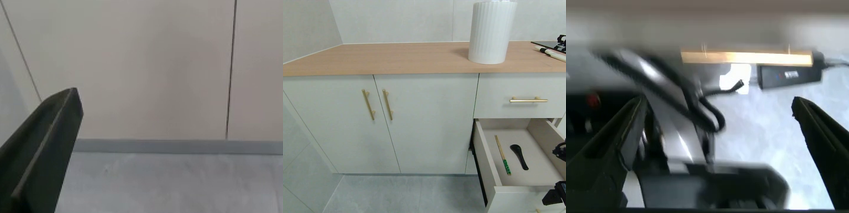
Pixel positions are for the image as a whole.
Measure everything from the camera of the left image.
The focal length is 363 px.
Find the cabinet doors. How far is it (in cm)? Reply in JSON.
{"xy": [229, 10], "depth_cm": 62.5}
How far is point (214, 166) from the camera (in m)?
0.974
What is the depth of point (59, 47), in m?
0.684
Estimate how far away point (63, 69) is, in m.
0.722
